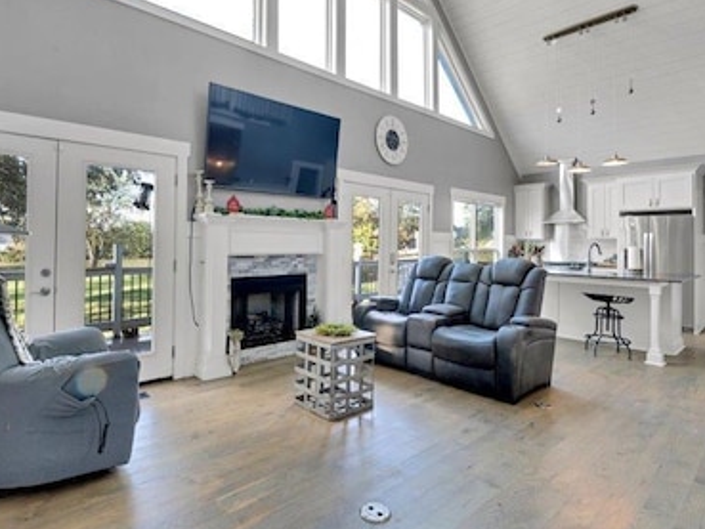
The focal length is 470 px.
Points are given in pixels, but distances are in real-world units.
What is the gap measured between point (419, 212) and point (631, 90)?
3429 millimetres

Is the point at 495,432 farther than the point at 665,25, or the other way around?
the point at 665,25

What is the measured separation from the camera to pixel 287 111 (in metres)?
4.81

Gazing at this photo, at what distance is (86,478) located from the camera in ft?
8.13

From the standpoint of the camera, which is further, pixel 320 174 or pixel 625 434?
pixel 320 174

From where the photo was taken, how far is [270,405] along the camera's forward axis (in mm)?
3591

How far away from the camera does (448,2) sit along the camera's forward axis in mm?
6904

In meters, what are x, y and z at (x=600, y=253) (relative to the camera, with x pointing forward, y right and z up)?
(8.00, 4.09, 0.23)

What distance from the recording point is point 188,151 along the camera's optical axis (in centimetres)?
411

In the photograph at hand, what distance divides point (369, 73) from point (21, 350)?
16.9 ft

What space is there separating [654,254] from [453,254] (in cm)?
281

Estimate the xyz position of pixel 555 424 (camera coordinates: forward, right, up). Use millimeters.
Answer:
(3390, 1379, -1087)

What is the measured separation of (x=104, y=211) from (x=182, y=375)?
158 centimetres

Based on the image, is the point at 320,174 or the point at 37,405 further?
the point at 320,174

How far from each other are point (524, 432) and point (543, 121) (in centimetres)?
609

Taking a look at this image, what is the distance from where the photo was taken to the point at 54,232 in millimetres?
3377

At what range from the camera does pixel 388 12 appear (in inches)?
246

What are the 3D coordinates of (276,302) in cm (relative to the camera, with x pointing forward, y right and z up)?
(498, -83, -39)

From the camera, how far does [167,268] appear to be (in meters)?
4.07

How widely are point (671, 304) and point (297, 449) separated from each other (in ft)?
15.5

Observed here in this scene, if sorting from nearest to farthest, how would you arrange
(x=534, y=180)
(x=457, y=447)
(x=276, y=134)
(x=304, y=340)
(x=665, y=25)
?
1. (x=457, y=447)
2. (x=304, y=340)
3. (x=276, y=134)
4. (x=665, y=25)
5. (x=534, y=180)

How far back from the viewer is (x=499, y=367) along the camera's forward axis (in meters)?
3.79

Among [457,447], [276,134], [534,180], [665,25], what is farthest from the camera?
[534,180]
